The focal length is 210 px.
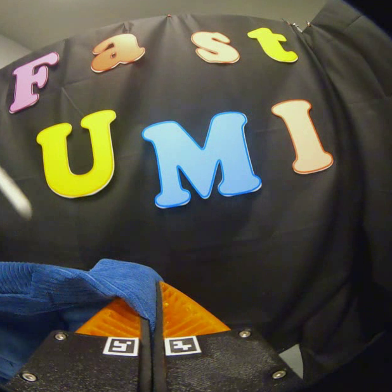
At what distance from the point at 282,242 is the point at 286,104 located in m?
0.513

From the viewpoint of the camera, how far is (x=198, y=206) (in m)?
0.585

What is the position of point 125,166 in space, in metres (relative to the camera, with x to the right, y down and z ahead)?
(-0.207, -0.097, 0.568)

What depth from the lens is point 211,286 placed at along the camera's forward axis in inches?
22.69

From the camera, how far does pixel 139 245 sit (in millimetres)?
562

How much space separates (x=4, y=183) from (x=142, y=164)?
0.558 metres

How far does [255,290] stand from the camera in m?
0.581

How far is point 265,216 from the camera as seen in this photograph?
59.5cm

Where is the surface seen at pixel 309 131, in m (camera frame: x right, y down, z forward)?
(0.405, -0.239, 0.593)

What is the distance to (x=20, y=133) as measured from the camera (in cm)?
52.9

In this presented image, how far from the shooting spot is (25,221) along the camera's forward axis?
510 mm

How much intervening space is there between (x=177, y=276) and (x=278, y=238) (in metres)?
0.336

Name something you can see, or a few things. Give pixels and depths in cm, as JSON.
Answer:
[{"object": "garment", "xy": [11, 287], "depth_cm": 8.1}]

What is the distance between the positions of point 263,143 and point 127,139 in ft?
1.389

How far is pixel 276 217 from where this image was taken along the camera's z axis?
59.7cm
